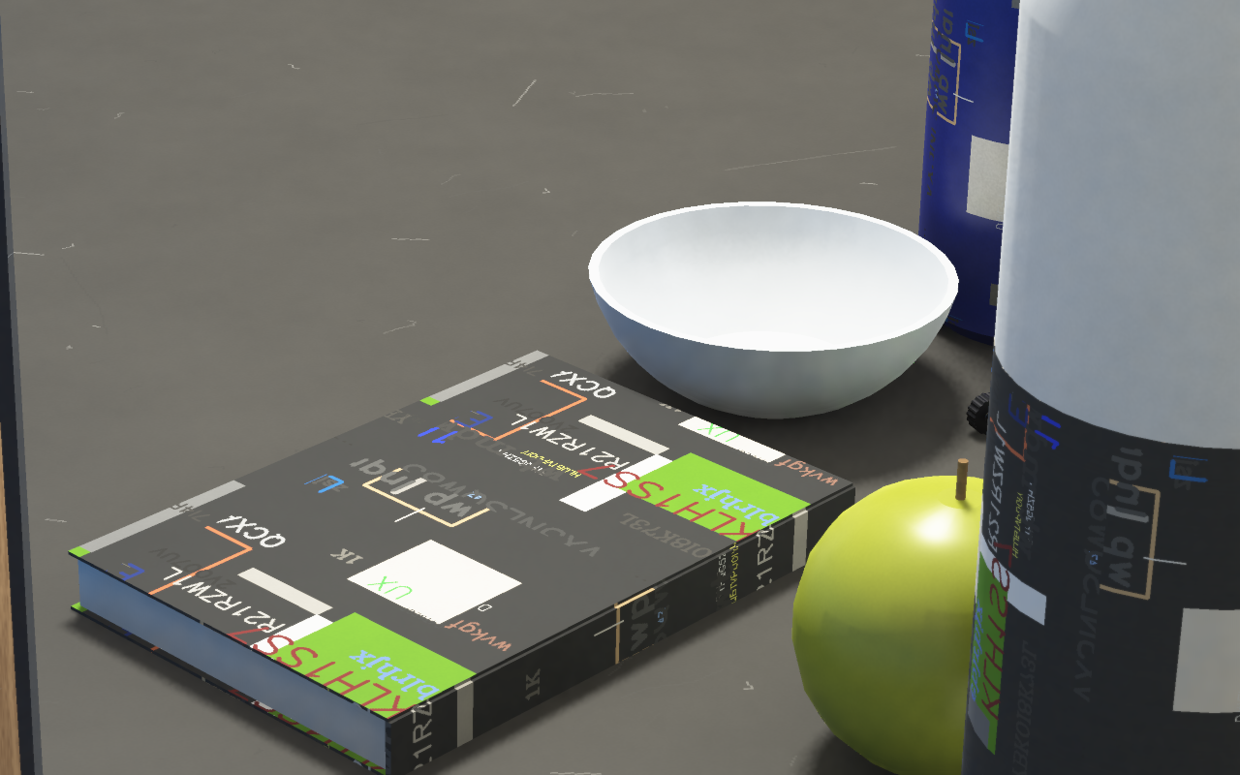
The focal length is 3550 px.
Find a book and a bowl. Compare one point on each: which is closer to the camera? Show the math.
Book: pixel (458, 558), depth: about 94.4 cm
Bowl: pixel (772, 302), depth: about 111.7 cm
Comparison: 94.4 < 111.7
Answer: book
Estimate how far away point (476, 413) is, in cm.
102.4
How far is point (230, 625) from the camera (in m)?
0.909
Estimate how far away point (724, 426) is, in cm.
106.0
